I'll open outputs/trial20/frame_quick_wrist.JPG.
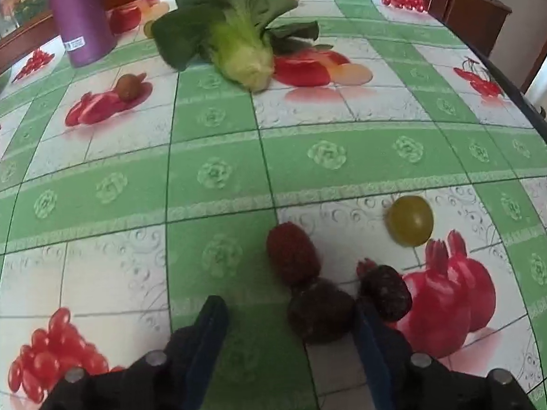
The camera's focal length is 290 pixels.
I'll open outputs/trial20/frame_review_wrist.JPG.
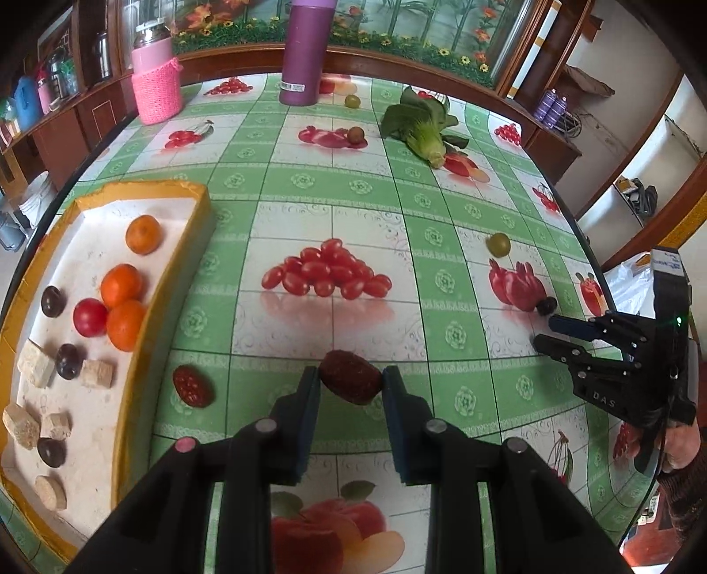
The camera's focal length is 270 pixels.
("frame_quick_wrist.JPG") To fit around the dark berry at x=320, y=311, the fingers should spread 3 cm.
